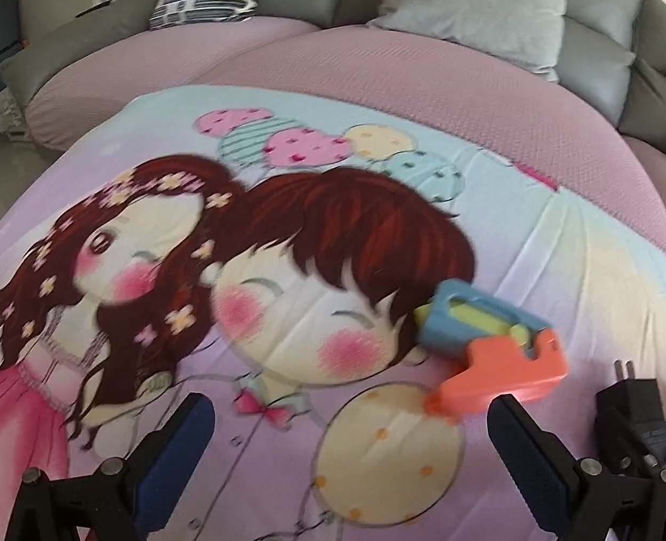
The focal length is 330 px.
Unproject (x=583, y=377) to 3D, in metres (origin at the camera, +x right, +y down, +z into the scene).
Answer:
(0.137, 0.055, 0.135)

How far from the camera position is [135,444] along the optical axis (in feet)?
0.362

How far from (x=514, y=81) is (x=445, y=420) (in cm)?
53.6

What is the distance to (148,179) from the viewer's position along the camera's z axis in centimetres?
20.0

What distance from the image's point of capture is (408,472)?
4.46 inches

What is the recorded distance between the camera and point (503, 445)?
8.6 centimetres

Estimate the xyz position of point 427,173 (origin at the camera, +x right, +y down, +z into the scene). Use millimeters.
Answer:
(65, -69, 220)

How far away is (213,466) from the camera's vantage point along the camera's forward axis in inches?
4.36

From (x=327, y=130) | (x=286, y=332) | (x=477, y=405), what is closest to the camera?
(x=477, y=405)

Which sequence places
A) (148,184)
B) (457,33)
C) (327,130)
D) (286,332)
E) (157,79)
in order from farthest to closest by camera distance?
(457,33) → (157,79) → (327,130) → (148,184) → (286,332)

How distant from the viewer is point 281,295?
0.512 ft

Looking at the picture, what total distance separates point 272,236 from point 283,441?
0.103m

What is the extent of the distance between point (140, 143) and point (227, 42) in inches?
17.84

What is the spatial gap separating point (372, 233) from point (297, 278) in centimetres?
5.0

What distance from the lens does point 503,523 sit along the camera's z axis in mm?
96

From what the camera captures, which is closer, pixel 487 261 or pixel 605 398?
pixel 605 398

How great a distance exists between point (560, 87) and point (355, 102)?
520mm

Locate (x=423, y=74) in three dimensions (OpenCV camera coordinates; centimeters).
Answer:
(11.7, -26.9, 37.8)

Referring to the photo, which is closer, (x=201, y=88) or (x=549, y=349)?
(x=549, y=349)

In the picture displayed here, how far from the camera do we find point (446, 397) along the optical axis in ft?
0.371

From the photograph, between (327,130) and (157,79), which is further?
(157,79)

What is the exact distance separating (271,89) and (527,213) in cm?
28.3

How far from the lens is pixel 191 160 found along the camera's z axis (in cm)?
21.3
